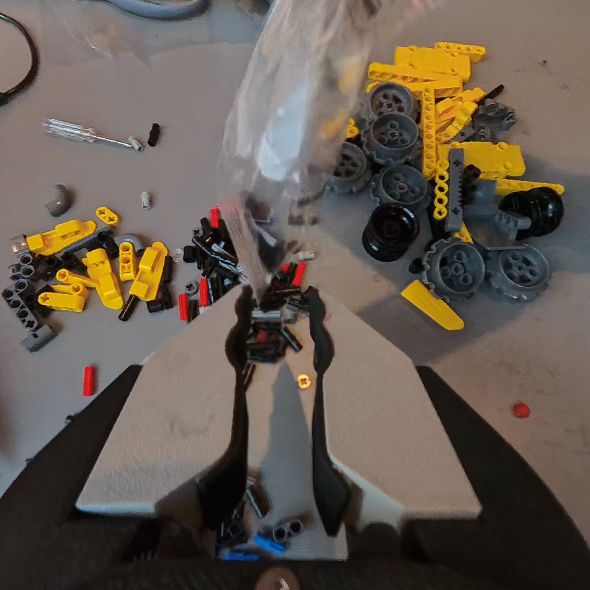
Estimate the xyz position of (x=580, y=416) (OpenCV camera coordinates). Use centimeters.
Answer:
(16.2, 7.1, 21.8)

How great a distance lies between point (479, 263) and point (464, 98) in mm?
133

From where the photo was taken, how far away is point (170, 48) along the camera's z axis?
1.002 ft

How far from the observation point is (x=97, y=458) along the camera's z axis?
68 mm

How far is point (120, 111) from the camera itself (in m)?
0.28

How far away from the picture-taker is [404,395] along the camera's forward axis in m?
0.09

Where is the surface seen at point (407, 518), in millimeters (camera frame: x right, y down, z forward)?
(18, 37, 60)

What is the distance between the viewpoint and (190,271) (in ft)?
0.77

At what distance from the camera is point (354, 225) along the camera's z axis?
25.7 cm

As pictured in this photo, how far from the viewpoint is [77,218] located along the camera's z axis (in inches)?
9.54

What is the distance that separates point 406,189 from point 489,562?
0.23 metres

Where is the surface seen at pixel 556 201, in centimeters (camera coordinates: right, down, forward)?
(15.5, -5.4, 23.9)

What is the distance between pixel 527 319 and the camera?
240 millimetres

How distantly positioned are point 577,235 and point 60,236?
334 millimetres

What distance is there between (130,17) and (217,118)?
0.396ft

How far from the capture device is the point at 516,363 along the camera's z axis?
228 mm
